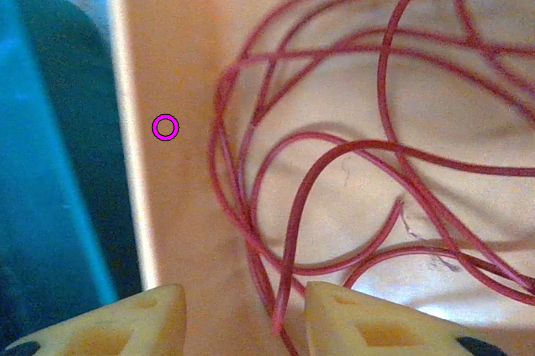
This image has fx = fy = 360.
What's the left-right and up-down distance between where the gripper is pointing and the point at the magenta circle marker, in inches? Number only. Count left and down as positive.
+1.1, -1.1
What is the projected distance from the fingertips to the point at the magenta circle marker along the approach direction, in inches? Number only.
2.1
